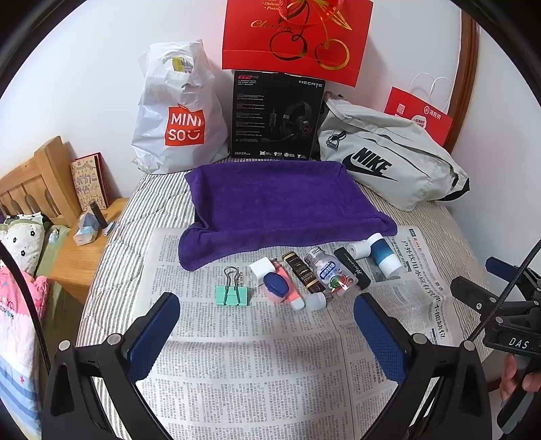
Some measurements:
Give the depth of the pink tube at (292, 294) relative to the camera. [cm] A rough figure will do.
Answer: 27 cm or so.
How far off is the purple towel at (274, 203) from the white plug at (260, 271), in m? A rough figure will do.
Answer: Around 0.17 m.
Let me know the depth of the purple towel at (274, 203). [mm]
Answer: Roughly 398 mm from the viewpoint.
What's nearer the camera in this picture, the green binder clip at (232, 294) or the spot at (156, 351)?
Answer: Going with the spot at (156, 351).
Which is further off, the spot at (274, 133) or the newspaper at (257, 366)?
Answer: That's the spot at (274, 133).
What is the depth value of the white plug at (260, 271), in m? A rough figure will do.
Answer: The white plug at (260, 271) sits about 0.27 m away.
